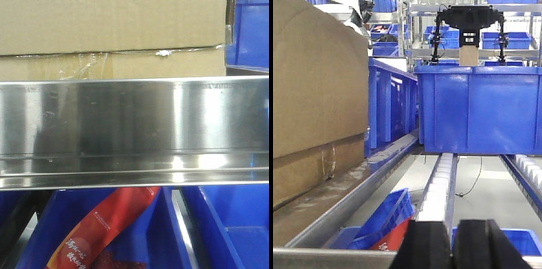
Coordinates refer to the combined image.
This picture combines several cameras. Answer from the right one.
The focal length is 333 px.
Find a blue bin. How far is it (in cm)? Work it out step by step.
Pixel: (502, 102)
Endpoints: (505, 65), (505, 154)
Size in pixels = 154 - 65 = 89 px
Physical size ≈ 17.6 cm
Distance = focal length × physical size / size in pixels = 333 × 17.6 / 89 = 65.9 cm
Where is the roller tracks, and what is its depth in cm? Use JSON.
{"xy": [438, 183], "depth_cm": 42.2}
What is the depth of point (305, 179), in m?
0.359
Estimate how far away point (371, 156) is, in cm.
59.3
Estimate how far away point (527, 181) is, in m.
0.524
